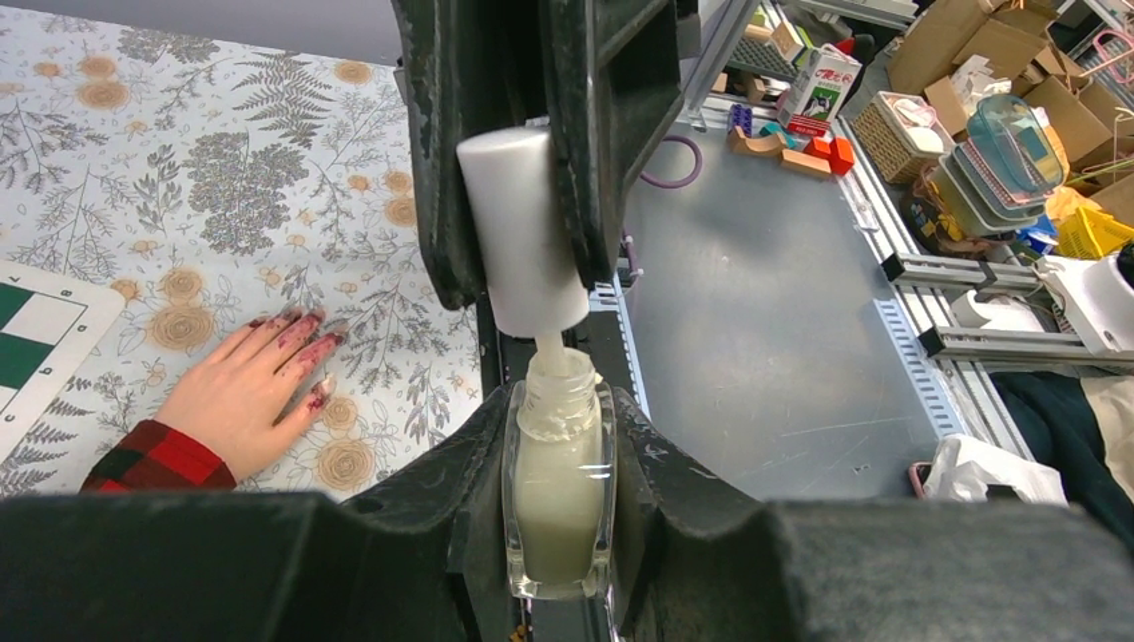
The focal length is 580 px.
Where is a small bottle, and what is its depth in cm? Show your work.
Position in the image: (556, 474)
Edges: (558, 376), (558, 598)
Apparent span = 598 − 376 = 222 px
True span ≈ 4.1 cm
Depth = focal length × true span / apparent span = 580 × 4.1 / 222 = 10.7 cm
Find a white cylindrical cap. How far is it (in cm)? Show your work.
Position in the image: (536, 293)
Edges: (500, 130), (546, 333)
Apparent span = √((546 − 500)² + (333 − 130)²) = 208 px
True span ≈ 3.2 cm
Depth = focal length × true span / apparent span = 580 × 3.2 / 208 = 8.9 cm
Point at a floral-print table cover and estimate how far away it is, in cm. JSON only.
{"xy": [206, 183], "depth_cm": 52.7}
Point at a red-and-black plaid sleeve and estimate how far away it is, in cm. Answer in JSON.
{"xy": [159, 460], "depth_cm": 35.3}
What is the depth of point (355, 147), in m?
0.601
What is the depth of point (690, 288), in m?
0.628
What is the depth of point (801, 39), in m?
0.976
